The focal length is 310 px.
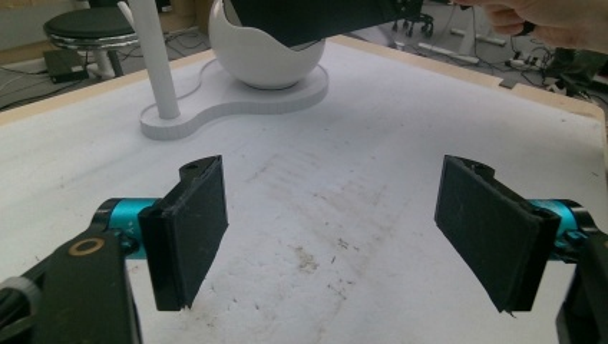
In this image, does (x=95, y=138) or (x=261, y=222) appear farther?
(x=95, y=138)

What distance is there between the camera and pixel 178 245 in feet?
0.245

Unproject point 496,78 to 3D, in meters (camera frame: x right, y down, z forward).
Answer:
(0.335, -0.164, 0.538)

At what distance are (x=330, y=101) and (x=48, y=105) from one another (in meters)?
0.326

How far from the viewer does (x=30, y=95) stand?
1.667 metres

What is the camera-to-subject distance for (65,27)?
3.077ft

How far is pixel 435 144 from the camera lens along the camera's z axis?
0.331 m

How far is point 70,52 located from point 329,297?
249.3 cm

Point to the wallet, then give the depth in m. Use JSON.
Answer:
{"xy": [316, 17], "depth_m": 0.313}

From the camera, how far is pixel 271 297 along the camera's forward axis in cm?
18.8

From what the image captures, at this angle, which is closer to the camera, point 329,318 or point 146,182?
point 329,318

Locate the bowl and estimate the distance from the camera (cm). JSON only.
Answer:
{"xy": [266, 60], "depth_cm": 33.2}

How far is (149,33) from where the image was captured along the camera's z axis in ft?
0.874

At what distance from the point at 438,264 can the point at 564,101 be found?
0.401 meters

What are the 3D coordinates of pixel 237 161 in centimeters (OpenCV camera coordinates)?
(-6.2, -1.0, 28.8)

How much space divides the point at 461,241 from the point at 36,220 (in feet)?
0.895

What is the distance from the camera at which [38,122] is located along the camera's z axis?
0.317m

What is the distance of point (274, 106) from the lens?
35.4cm

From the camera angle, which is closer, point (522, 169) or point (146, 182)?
point (146, 182)
